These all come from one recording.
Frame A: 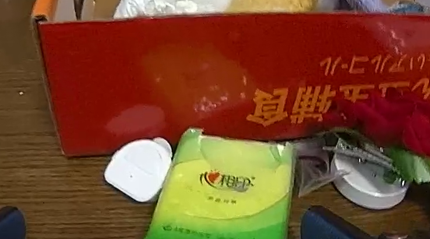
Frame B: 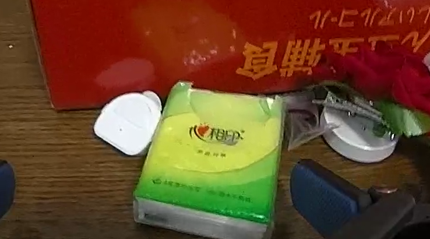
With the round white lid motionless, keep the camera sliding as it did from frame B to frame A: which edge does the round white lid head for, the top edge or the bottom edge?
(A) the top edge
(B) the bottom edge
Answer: (B)
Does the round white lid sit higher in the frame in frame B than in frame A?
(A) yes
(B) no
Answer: (A)
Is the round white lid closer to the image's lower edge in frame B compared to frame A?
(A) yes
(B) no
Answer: (B)
